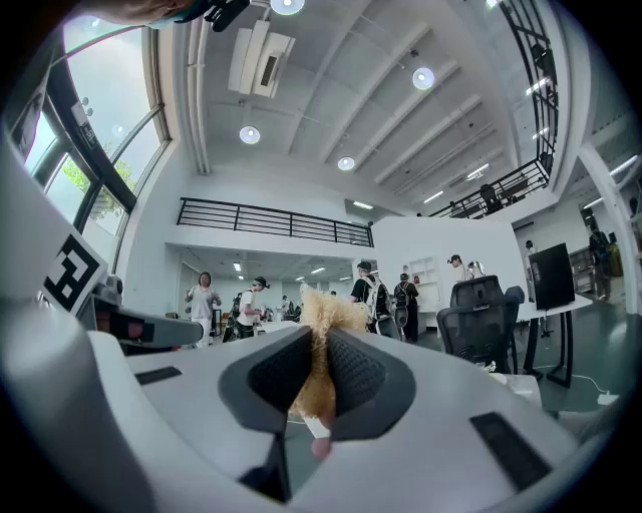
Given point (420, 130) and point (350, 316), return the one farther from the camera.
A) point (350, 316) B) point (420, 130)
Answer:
B
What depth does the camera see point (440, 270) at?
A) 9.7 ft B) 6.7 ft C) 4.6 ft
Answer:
A
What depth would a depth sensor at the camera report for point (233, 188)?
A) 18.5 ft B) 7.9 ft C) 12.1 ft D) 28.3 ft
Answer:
C
